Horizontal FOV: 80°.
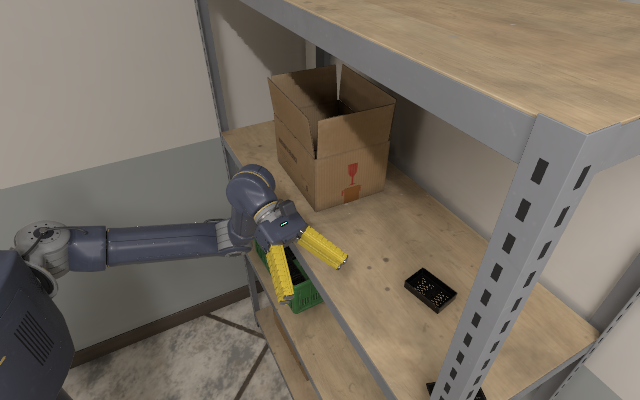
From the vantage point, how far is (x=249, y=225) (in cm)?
89.8

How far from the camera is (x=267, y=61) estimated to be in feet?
5.18

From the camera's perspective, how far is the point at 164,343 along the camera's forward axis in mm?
2100

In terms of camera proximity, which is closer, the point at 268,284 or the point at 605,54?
the point at 605,54

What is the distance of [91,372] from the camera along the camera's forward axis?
1.97 metres

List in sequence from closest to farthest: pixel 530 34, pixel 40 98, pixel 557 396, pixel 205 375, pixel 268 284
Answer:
pixel 530 34 < pixel 557 396 < pixel 40 98 < pixel 268 284 < pixel 205 375

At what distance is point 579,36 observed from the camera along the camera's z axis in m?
0.43

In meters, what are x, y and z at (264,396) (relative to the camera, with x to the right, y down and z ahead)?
(-0.273, 0.966, 1.875)

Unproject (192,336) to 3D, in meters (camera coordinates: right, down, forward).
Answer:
(-0.713, 0.764, 2.133)

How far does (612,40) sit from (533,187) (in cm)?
26.1

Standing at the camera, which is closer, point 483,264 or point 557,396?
point 483,264

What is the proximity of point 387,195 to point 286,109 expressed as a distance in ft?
1.26

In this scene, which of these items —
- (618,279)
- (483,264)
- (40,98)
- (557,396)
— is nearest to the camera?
(483,264)

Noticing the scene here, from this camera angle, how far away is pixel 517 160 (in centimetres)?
30.3

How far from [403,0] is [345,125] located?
36.9cm

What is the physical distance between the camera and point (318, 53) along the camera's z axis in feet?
4.74

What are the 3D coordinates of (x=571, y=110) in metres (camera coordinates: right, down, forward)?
(0.188, -0.067, 0.285)

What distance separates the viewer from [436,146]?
3.521ft

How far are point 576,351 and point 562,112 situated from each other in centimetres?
66.0

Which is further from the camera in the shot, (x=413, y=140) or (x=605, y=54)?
(x=413, y=140)

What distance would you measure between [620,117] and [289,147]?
2.950 feet

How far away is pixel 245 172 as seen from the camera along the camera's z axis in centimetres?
76.6

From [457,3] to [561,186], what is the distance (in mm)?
410
